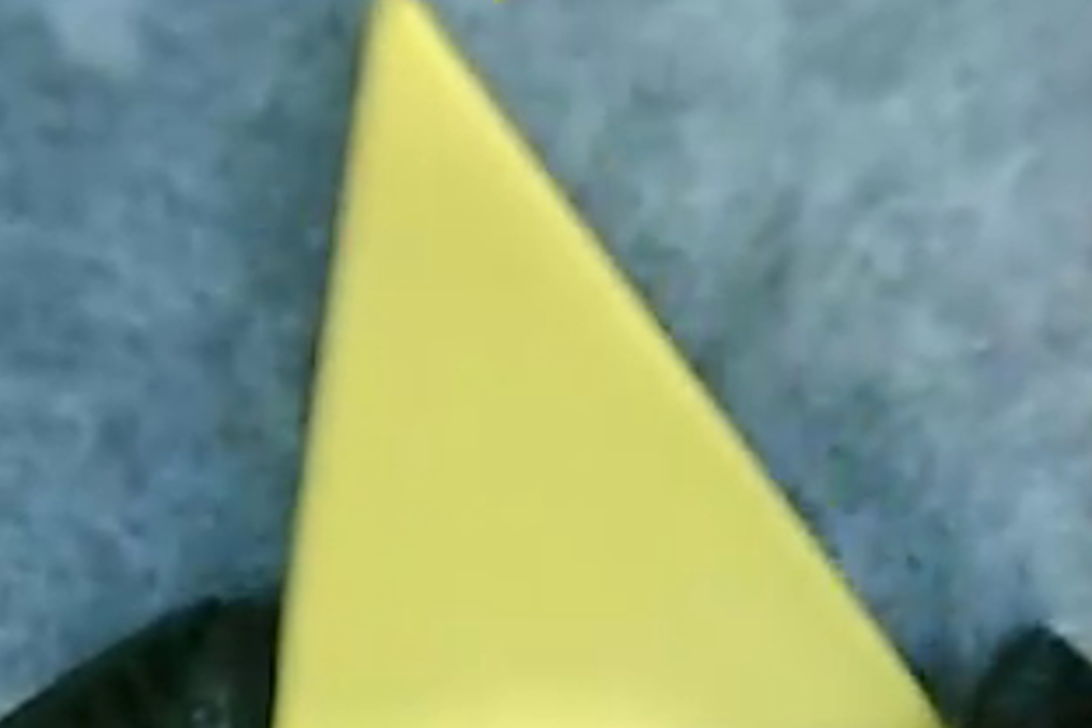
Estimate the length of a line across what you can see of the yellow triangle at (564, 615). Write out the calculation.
True size ≈ 4.1 cm
Edge pixels: (293, 578), (896, 661)
Size in the image = √((896 − 293)² + (661 − 578)²) = 609 px
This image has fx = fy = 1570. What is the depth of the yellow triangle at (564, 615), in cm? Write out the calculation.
Depth = focal length × true size / size in the image = 1570 × 4.1 / 609 = 10.6 cm
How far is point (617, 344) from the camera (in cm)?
10.0
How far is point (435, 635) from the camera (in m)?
0.106
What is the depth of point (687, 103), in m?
0.102
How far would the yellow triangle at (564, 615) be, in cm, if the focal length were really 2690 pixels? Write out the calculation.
Depth = focal length × true size / size in the image = 2690 × 4.1 / 609 = 18.1 cm
